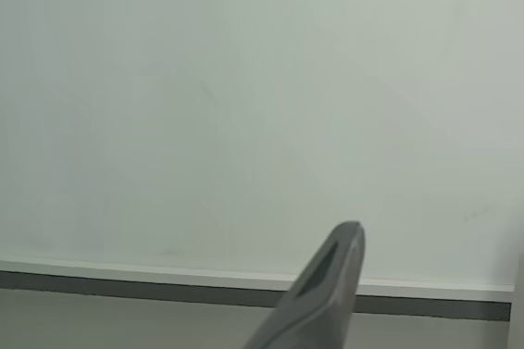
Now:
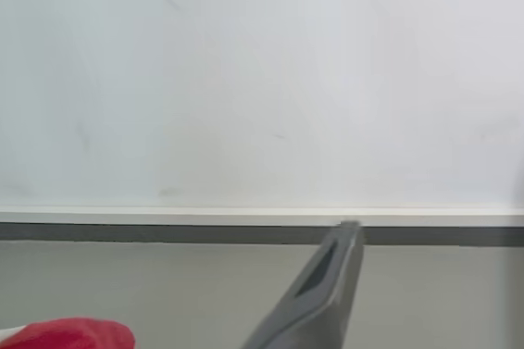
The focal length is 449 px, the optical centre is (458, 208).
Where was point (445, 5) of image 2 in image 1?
[442, 113]
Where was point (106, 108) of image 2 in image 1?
[135, 175]
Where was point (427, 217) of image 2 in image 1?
[413, 288]
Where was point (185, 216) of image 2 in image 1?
[189, 275]
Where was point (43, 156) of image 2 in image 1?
[64, 212]
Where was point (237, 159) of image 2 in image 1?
[246, 227]
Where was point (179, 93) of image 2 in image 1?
[204, 167]
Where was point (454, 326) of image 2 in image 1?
out of view
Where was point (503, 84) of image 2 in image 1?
[486, 178]
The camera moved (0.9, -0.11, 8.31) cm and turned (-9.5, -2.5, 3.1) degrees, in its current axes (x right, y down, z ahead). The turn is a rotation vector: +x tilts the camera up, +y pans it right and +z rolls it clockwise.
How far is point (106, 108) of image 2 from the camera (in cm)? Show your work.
In image 1: (135, 175)
Lens distortion: too large to triangulate
Depth by eye ~ 57.9 cm
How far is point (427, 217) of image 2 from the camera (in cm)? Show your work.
In image 1: (413, 288)
Lens distortion: small
Corrected for the turn = (413, 288) rotated by (9.5, 2.5, -3.1) degrees = (436, 214)
Disparity in x = 436 - 427 = 9 px, too small to triangulate
Depth by eye ~ 66.3 cm
